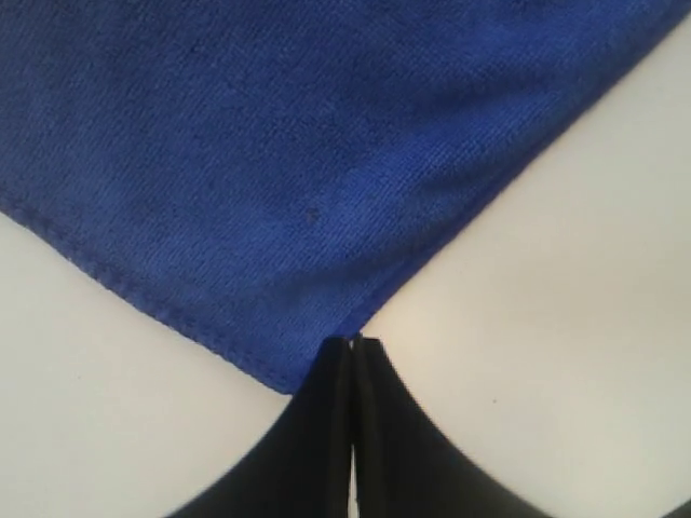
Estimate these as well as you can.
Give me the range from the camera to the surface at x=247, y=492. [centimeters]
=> 6.4cm
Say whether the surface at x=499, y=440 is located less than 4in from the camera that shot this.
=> no
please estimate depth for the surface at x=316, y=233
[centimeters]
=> 14.3cm
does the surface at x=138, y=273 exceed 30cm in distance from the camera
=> no
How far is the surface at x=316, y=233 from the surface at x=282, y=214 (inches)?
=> 0.4in
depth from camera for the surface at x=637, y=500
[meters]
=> 0.173m
